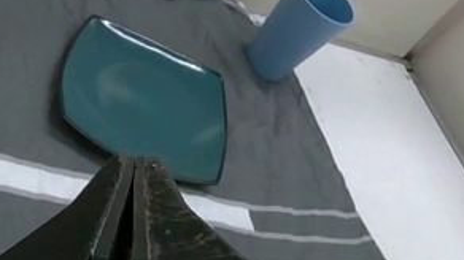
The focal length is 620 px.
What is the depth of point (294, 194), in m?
0.670
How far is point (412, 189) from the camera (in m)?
0.801
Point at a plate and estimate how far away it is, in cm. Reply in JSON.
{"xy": [137, 97], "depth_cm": 63.1}
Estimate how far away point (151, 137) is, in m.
0.604
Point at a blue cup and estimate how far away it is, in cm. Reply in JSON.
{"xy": [313, 11], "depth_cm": 70.6}
